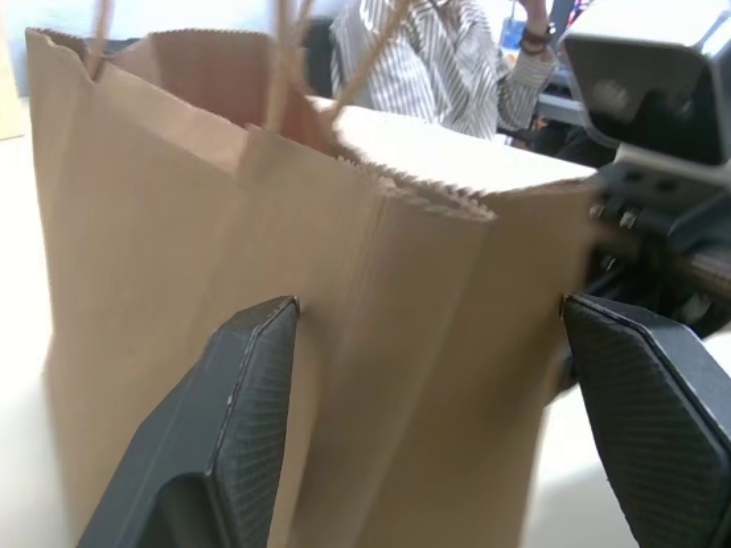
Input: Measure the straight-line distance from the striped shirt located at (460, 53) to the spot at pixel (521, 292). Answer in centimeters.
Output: 99.3
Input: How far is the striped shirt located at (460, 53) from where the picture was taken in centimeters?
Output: 98.3
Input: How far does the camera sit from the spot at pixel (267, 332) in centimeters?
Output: 7.9
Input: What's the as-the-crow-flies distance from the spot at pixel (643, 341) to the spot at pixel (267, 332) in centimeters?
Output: 5.5
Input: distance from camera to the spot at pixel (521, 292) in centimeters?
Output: 9.6
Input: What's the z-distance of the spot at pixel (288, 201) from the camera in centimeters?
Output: 10.4
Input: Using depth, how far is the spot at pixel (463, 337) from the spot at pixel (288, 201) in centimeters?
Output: 4.3
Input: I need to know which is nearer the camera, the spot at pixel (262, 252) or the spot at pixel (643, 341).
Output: spot at pixel (643, 341)
